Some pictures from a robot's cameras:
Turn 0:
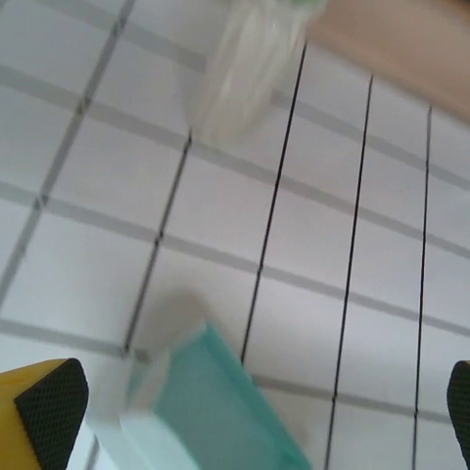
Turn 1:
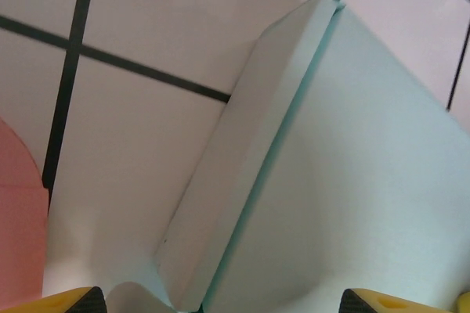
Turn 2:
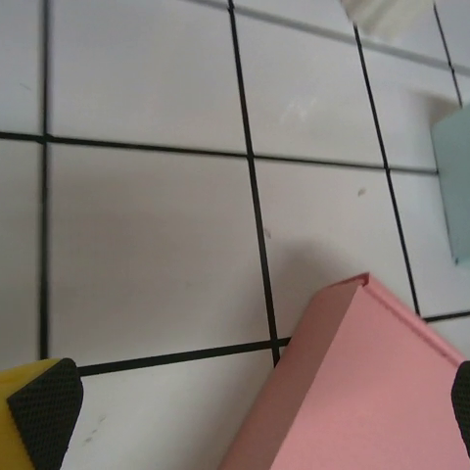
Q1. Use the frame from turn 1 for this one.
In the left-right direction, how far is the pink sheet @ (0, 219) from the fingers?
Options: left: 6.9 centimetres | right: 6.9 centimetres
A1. left: 6.9 centimetres

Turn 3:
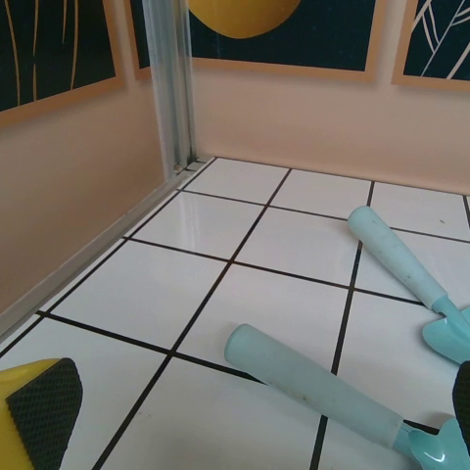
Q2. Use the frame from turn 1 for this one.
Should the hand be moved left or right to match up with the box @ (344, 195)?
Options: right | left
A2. right

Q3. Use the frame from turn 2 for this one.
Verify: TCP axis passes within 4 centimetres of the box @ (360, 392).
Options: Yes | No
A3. No

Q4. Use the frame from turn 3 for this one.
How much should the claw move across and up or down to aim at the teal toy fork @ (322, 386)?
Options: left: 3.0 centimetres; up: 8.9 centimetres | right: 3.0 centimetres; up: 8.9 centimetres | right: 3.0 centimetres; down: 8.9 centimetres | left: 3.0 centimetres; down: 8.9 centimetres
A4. right: 3.0 centimetres; down: 8.9 centimetres

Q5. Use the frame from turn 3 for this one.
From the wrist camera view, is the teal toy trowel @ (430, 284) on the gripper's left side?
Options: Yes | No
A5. No

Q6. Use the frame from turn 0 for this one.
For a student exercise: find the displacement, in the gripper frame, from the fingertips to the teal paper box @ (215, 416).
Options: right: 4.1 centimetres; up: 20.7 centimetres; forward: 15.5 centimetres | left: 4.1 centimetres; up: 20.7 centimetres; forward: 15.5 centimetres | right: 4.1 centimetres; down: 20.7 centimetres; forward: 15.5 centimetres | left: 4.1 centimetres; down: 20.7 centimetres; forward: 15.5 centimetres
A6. left: 4.1 centimetres; down: 20.7 centimetres; forward: 15.5 centimetres

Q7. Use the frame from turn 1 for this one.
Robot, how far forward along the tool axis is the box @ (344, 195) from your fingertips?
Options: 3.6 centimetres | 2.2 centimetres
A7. 2.2 centimetres

